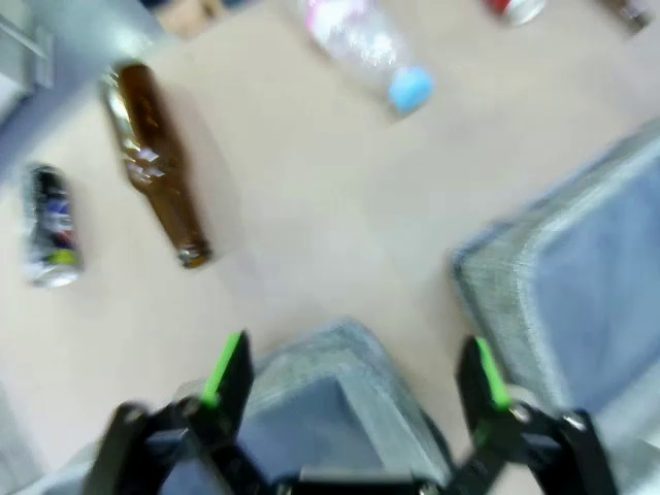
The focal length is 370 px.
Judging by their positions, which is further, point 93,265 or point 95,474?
point 93,265

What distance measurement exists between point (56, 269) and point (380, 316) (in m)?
0.243

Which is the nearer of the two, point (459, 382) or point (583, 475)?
point (583, 475)

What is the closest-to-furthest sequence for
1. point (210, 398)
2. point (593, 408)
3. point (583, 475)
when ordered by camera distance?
point (583, 475) < point (210, 398) < point (593, 408)

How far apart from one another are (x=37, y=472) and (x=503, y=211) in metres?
0.428

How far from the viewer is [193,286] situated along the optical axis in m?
0.258

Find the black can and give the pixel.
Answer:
[52, 228]

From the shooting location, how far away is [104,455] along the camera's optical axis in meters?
0.073

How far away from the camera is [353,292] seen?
0.251 meters

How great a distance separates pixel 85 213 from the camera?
27.4 cm

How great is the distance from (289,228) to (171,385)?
0.140m

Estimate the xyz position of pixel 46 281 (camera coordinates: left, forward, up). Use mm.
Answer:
(216, 239, -20)

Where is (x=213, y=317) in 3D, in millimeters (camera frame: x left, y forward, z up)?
(75, 252, -43)

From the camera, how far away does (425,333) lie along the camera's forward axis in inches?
9.29

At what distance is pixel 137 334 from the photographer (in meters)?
0.247

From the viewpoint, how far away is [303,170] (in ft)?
0.883

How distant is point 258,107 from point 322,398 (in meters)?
0.221

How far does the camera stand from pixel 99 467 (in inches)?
2.71
